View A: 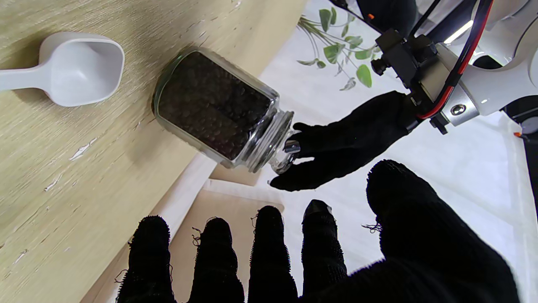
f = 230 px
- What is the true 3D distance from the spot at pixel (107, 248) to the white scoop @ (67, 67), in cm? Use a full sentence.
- The real-world distance between the spot at pixel (107, 248) and the white scoop @ (67, 67) is approximately 38.7 cm.
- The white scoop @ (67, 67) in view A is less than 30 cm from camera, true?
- Yep
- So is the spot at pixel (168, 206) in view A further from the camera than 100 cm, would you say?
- Nope
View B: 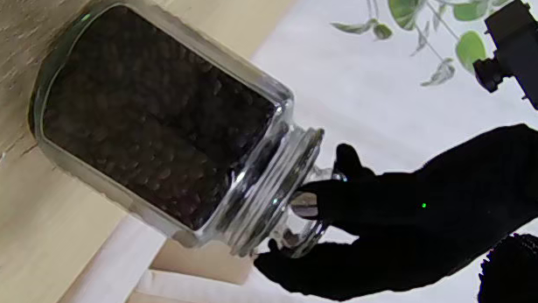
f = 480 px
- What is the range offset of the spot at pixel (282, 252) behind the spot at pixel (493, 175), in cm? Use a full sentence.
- Along the optical axis, the spot at pixel (282, 252) lies beyond the spot at pixel (493, 175) by 4.4 cm.
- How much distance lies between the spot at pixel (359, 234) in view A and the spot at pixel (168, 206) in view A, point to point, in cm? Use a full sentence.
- As the crow flies, the spot at pixel (359, 234) in view A to the spot at pixel (168, 206) in view A is 49.9 cm.
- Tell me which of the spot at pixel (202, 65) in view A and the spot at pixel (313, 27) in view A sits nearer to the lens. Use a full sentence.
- Out of the spot at pixel (202, 65) in view A and the spot at pixel (313, 27) in view A, closest to the camera is the spot at pixel (202, 65) in view A.
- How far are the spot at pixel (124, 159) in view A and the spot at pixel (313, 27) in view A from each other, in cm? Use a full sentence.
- The actual distance between the spot at pixel (124, 159) in view A and the spot at pixel (313, 27) in view A is close to 96.8 cm.
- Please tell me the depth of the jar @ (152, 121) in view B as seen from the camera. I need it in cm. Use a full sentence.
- The distance from the camera to the jar @ (152, 121) in view B comes out to 25.6 cm.
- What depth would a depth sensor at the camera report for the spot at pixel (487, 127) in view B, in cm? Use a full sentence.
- Relative to the camera, the spot at pixel (487, 127) in view B sits at a depth of 88.8 cm.
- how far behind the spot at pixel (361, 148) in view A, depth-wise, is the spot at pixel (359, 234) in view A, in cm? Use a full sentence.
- The extra depth of the spot at pixel (359, 234) in view A over the spot at pixel (361, 148) in view A is 36.0 cm.
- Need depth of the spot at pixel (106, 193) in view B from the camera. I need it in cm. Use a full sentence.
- From the lens, the spot at pixel (106, 193) in view B is about 28.4 cm away.
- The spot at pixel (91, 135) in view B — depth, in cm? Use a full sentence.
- From the lens, the spot at pixel (91, 135) in view B is about 26.1 cm away.
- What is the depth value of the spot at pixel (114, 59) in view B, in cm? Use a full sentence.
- From where the picture was taken, the spot at pixel (114, 59) in view B is about 25.9 cm away.
